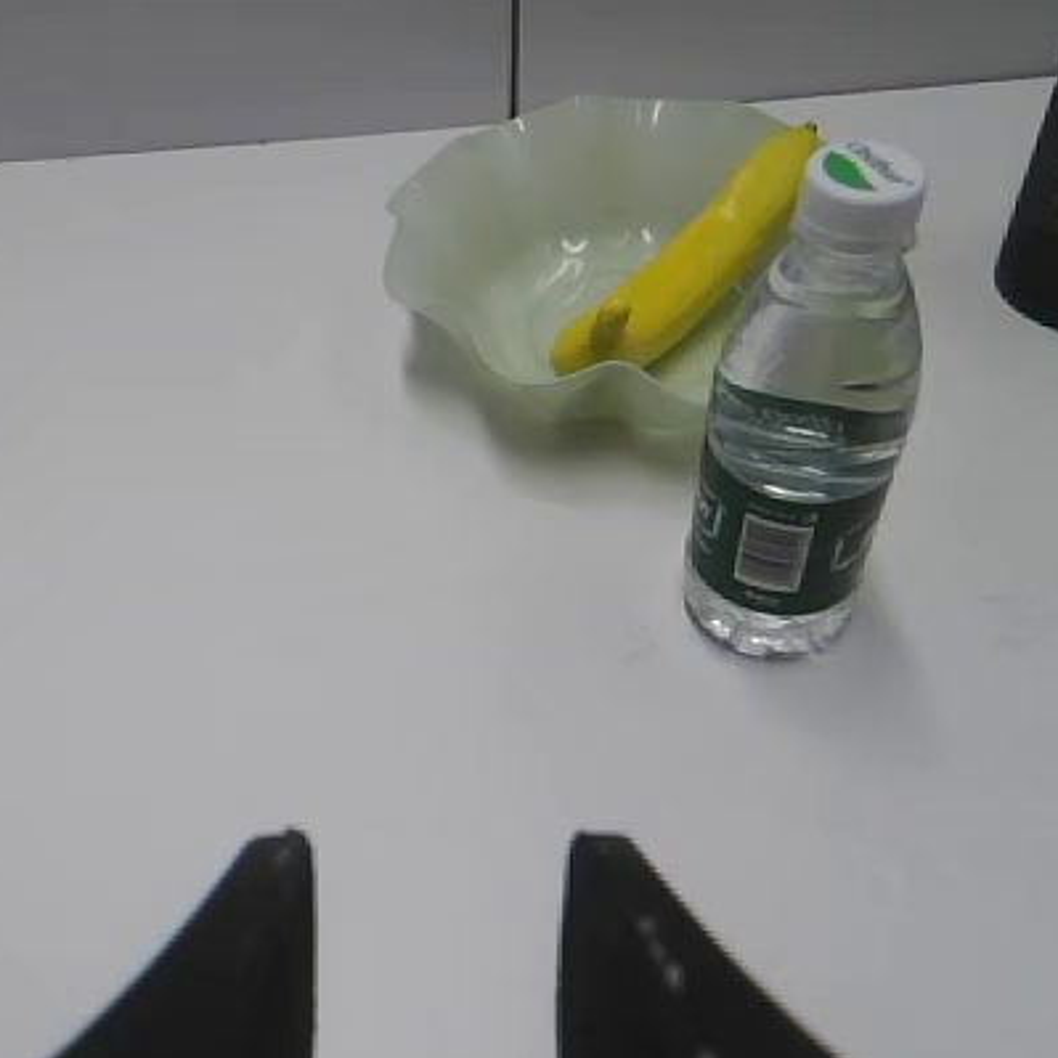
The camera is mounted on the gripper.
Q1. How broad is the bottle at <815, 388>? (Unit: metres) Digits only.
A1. 0.056

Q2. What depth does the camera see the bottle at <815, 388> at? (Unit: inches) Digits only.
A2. 14.4

